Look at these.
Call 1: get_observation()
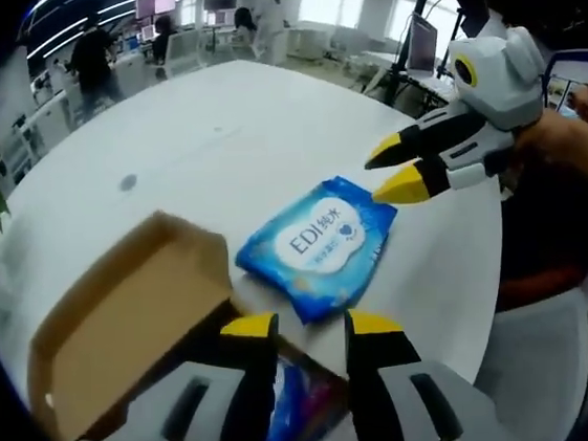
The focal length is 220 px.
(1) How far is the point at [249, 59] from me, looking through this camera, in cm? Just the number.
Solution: 240.8
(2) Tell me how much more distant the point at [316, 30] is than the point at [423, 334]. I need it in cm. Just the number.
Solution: 305.9
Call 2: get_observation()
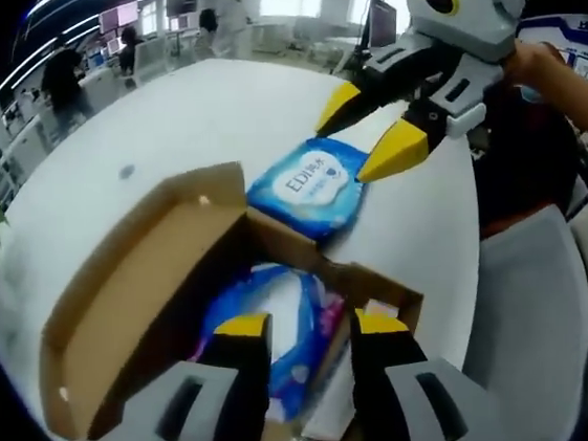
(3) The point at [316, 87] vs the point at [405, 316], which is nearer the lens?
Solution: point at [405, 316]
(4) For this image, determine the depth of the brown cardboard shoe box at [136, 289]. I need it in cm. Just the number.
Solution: 15.4
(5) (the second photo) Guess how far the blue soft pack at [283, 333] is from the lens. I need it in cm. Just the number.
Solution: 15.4
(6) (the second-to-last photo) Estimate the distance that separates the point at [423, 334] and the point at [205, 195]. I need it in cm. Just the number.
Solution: 34.4
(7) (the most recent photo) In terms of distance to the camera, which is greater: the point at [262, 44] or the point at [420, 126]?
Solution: point at [262, 44]
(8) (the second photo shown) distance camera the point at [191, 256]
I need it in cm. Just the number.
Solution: 15.1
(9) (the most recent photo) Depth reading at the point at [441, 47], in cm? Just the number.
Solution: 9.8
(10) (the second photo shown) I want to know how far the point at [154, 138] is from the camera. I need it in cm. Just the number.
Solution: 38.5
